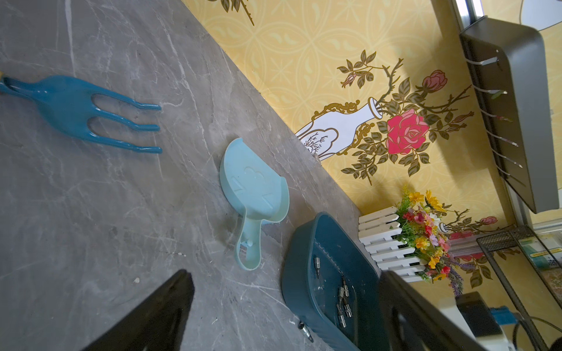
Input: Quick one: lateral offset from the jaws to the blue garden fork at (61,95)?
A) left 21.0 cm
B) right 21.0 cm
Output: A) left 21.0 cm
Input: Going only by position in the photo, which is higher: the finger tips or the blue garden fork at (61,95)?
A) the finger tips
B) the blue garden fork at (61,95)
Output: B) the blue garden fork at (61,95)
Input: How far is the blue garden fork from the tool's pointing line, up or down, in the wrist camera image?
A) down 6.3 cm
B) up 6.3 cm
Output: B) up 6.3 cm
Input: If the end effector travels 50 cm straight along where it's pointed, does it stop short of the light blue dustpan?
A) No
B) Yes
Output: A) No
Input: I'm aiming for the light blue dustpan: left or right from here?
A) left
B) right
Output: A) left
